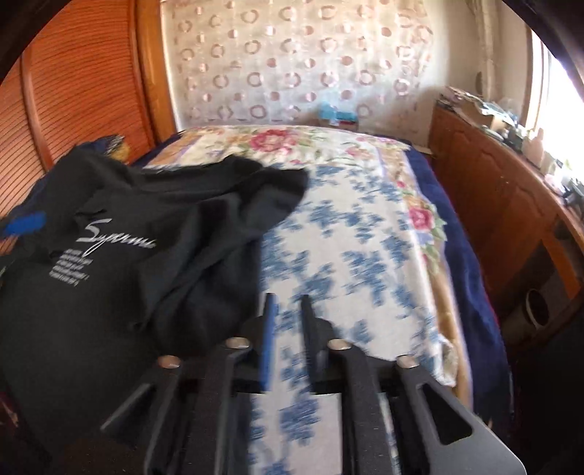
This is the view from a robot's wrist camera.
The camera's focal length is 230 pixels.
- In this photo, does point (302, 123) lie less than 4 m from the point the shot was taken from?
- Yep.
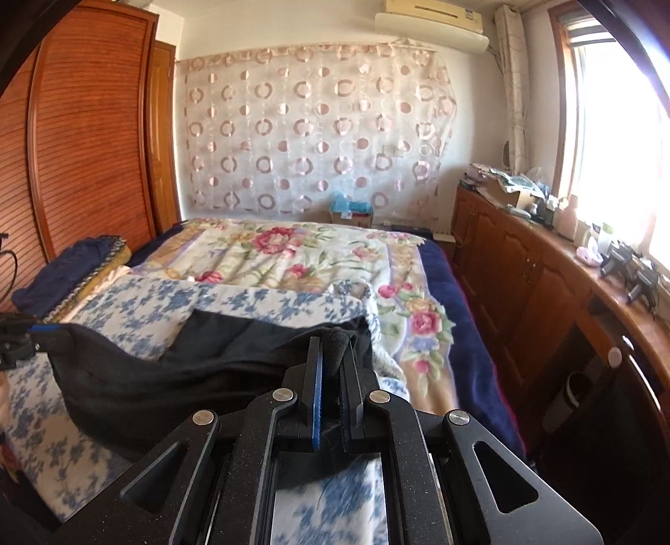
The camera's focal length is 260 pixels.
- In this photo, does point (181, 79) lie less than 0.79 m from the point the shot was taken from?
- Nope.
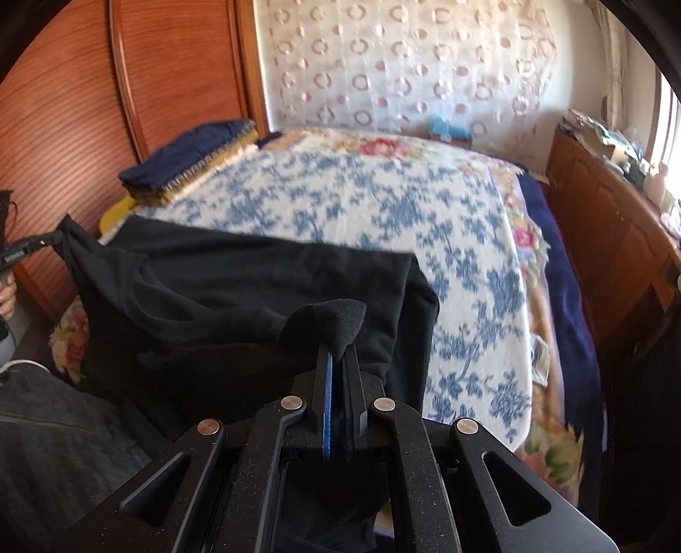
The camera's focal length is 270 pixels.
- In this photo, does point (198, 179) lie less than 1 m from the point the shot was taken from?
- Yep.
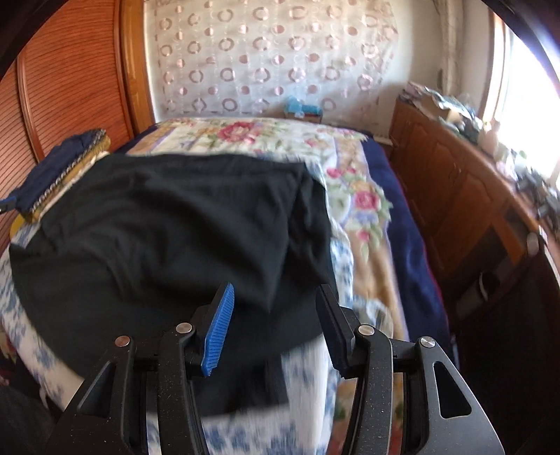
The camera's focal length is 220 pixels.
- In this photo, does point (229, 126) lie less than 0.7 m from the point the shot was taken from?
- Nope.
